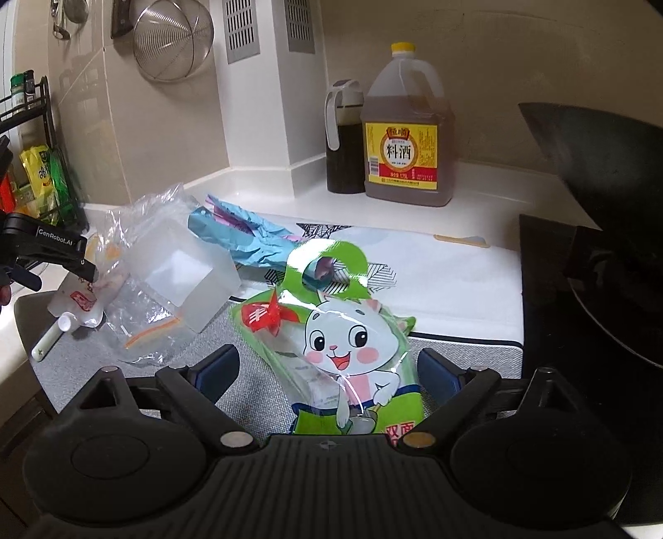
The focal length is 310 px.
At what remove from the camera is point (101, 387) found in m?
0.07

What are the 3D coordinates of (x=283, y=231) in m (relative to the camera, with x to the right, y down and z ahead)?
(-0.040, -0.041, 0.269)

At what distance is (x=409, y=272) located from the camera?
0.26 metres

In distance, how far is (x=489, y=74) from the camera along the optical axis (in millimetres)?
379

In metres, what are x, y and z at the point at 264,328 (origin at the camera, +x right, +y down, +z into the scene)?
(-0.028, 0.023, 0.133)

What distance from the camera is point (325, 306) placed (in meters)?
0.14

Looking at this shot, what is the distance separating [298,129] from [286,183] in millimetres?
100

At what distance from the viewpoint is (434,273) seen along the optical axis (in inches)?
9.88

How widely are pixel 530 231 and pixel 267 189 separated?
0.44 m

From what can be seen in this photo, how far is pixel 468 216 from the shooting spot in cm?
40.7

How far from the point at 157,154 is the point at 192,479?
521 millimetres

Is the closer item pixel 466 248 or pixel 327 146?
pixel 466 248

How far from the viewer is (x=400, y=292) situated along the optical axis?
23.9 cm

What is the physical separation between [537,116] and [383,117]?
0.27 meters

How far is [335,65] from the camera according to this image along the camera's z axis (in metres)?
0.50

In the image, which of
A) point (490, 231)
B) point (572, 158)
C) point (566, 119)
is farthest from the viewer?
point (490, 231)

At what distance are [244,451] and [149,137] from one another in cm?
51.5

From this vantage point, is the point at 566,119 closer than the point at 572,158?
Yes

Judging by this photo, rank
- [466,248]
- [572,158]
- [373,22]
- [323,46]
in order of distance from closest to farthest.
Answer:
[572,158] < [466,248] < [373,22] < [323,46]

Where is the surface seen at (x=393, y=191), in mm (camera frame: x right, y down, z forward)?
(101, -134, 461)

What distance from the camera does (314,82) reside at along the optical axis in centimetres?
49.6

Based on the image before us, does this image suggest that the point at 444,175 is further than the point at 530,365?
Yes

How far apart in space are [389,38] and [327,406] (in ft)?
1.91
